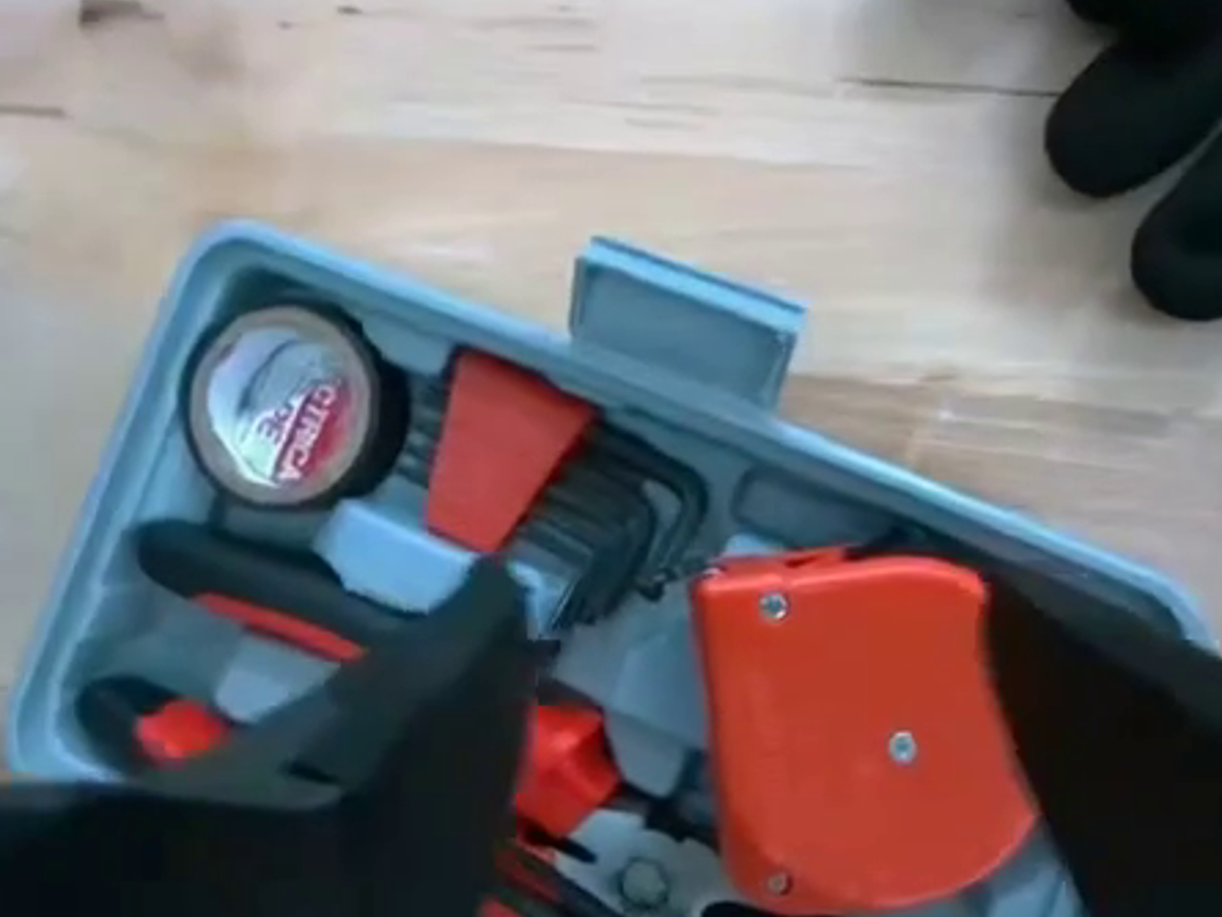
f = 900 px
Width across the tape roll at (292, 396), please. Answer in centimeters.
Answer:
Maybe 5 cm.
